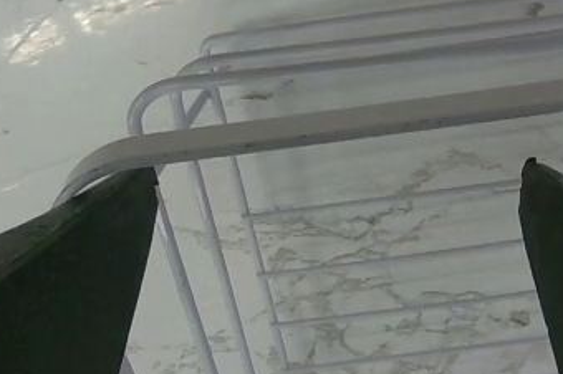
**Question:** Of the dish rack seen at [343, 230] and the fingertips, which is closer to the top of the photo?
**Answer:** The fingertips

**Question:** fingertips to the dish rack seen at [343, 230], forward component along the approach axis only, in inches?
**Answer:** Approx. 2.1 in

